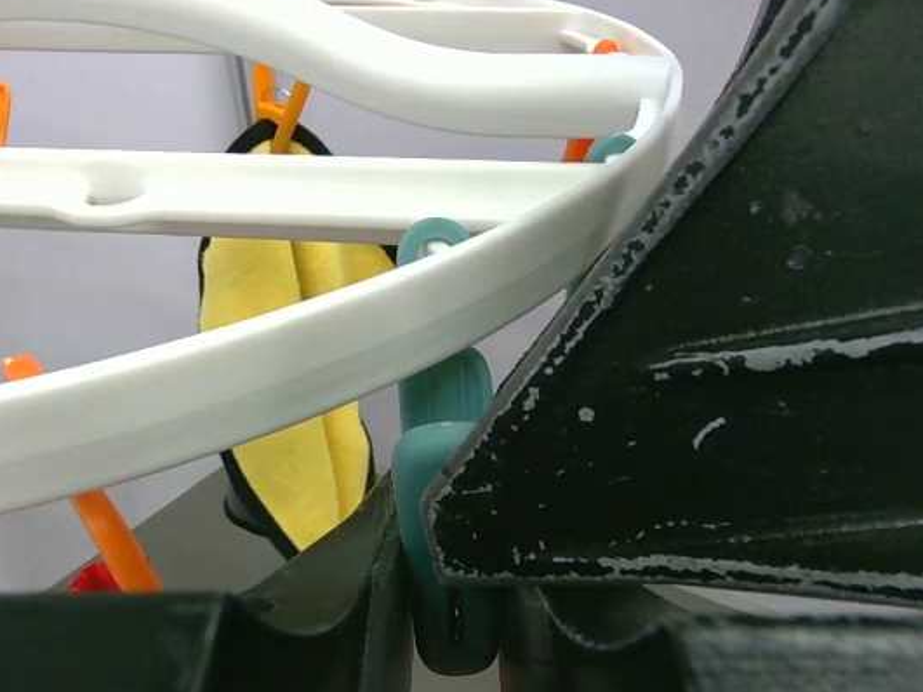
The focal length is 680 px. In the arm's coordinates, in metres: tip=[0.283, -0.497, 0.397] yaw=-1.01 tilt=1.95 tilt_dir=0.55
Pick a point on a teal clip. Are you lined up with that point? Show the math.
Teal clip: pixel (444, 399)
Spot straight below the gripper: (454, 477)
Offset right in the picture: about 0.001 m
Offset up in the picture: about -0.029 m (as if seen from straight overhead; perspective puts the point's pixel above the landing spot)
Picture right, in the arm's axes = (cos(yaw), sin(yaw)) = (cos(-1.01), sin(-1.01)) = (0.532, -0.847)
Picture up, in the arm's axes = (-sin(yaw), cos(yaw)) = (0.847, 0.532)
Move = offset right * picture right + offset up * picture up = 0.001 * (0.532, -0.847) + (-0.029) * (0.847, 0.532) = (-0.024, -0.016) m
Target = tip + move = (0.283, -0.497) + (-0.024, -0.016) = (0.259, -0.513) m
Distance to move = sqrt((-0.024)^2 + (-0.016)^2) = 0.029 m
Lined up (within 0.02 m)? 0.029 >= 0.02, so no
